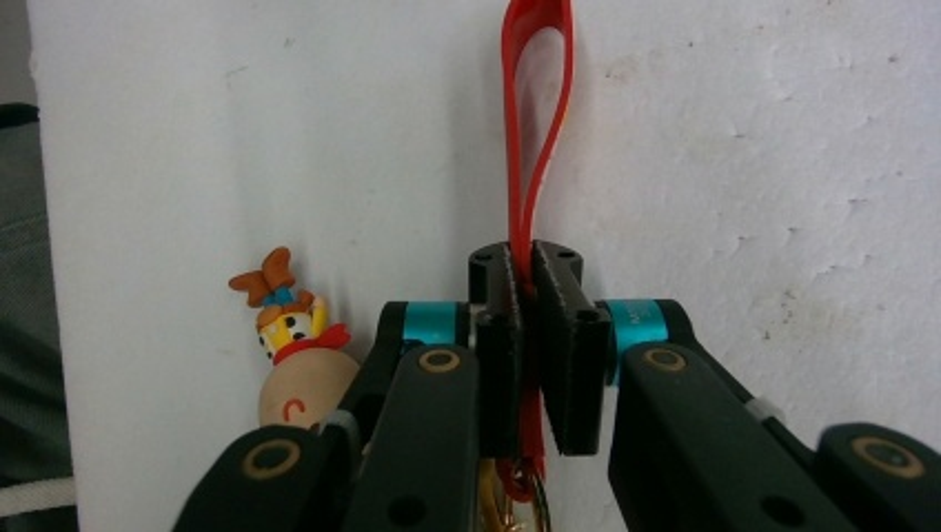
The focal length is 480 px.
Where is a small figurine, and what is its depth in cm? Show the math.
Pixel: (316, 371)
Edges: (263, 344), (345, 325)
Span in the image = sqrt((345 - 263)**2 + (344 - 325)**2) = 84 px
Physical span ~ 1.8 cm
Depth = focal length * physical span / span in the image = 480 * 1.8 / 84 = 10.3 cm
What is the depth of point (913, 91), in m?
0.109
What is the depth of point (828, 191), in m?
0.108
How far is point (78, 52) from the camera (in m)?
0.142
